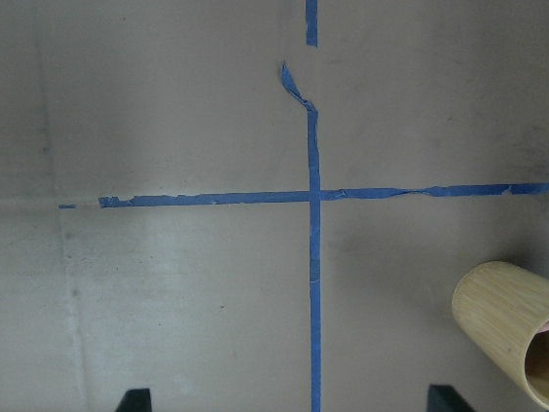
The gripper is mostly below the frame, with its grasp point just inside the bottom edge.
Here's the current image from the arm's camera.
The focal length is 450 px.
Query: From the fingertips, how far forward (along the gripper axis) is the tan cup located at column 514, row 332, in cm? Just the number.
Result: 16.4
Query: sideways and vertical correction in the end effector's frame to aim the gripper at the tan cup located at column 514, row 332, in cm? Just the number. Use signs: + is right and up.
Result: [17.7, -2.9]
